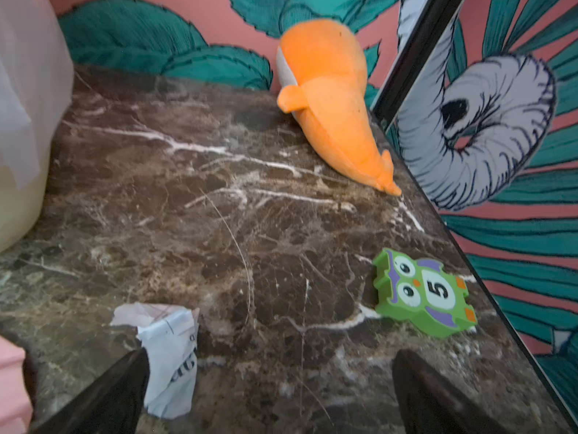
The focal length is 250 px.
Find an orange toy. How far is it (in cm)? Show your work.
Location: (331, 98)
Opposite edges: (305, 22), (347, 177)
Size in the image = √((347 - 305)² + (177 - 22)²) = 161 px
True size ≈ 17.7 cm
Depth = focal length × true size / size in the image = 250 × 17.7 / 161 = 27.5 cm
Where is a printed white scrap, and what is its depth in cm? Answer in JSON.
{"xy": [170, 360], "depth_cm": 13.3}
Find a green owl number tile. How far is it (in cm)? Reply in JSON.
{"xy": [422, 295], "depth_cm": 18.2}
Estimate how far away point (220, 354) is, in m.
0.152
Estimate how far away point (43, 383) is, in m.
0.129
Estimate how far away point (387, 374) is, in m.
0.163
